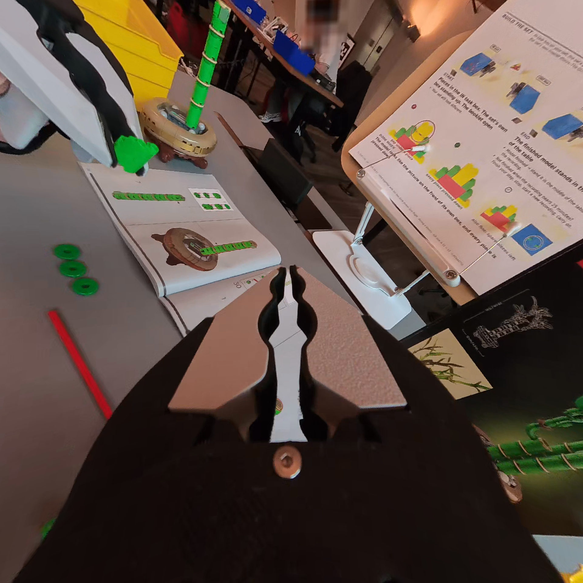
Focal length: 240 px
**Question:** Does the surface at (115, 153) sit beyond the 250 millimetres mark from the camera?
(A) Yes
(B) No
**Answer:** B

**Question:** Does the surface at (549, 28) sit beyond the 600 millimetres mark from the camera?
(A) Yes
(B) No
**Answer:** B

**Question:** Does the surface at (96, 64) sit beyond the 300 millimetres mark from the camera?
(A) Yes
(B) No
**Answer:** B

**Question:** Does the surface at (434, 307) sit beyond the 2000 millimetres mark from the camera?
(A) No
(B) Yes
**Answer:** B

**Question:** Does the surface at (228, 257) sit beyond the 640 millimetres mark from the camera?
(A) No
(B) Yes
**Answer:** A

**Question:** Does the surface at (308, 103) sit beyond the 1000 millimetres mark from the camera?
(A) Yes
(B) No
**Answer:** A

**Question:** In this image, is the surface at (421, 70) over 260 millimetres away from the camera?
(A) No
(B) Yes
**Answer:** B

